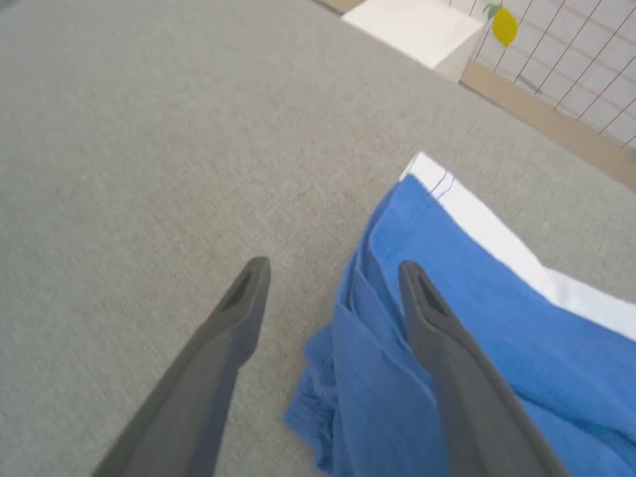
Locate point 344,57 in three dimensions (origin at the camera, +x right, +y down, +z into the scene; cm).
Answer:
(2.4, -16.0, 28.6)

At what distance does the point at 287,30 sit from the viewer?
30.2 centimetres

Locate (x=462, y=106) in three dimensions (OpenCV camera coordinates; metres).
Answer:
(0.119, -0.109, 0.266)

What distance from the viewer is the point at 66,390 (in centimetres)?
16.7

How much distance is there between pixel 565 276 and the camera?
0.195 m

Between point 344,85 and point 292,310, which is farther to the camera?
point 344,85

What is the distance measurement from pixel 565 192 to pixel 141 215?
0.290 metres

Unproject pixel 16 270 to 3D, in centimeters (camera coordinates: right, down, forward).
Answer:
(-18.3, 2.0, 19.4)

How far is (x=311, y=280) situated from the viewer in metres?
0.190

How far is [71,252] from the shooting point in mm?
198

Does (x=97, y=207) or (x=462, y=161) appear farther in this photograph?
(x=462, y=161)

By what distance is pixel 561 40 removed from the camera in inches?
22.09

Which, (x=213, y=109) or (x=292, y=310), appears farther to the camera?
(x=213, y=109)

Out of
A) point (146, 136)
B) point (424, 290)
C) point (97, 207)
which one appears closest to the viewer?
point (424, 290)

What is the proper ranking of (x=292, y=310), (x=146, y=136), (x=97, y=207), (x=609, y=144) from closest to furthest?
(x=292, y=310)
(x=97, y=207)
(x=146, y=136)
(x=609, y=144)

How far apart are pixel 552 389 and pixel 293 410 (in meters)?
0.124

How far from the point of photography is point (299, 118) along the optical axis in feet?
0.810

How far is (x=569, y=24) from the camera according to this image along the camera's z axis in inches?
21.17

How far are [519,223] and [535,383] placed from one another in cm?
10.1

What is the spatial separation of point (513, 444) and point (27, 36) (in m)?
0.458

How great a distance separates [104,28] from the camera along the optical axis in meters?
0.299

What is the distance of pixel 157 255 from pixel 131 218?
0.109ft

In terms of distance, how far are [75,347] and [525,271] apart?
10.13 inches
